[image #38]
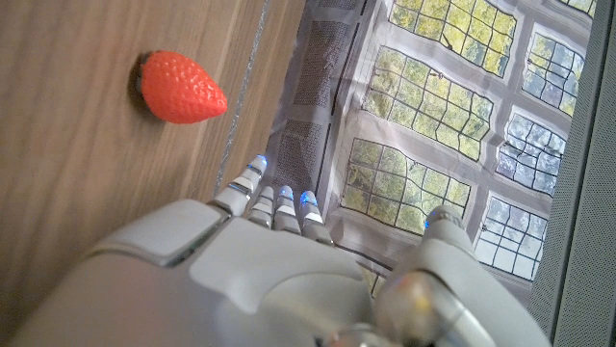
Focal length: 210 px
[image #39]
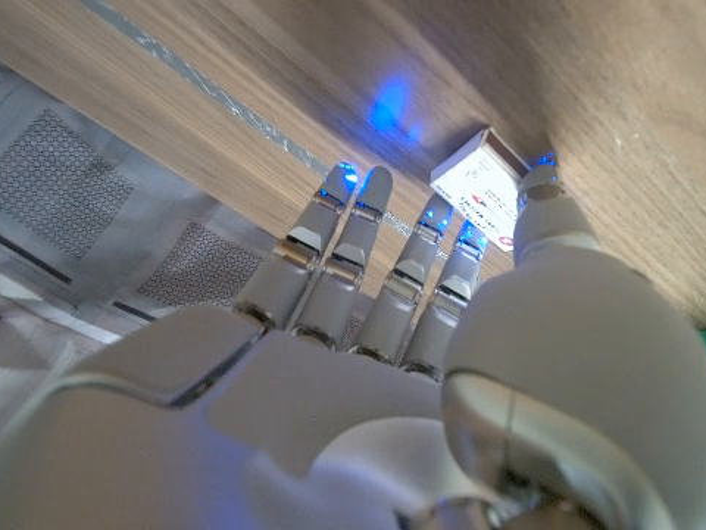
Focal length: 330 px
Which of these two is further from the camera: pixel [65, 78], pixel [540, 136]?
pixel [65, 78]

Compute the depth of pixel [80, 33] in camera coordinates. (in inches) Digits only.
9.8

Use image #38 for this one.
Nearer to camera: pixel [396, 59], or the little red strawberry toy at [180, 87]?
little red strawberry toy at [180, 87]

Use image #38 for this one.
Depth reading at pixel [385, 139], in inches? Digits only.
20.0

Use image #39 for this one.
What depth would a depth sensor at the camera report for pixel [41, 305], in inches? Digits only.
15.4

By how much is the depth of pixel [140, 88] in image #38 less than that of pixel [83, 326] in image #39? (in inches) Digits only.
10.2

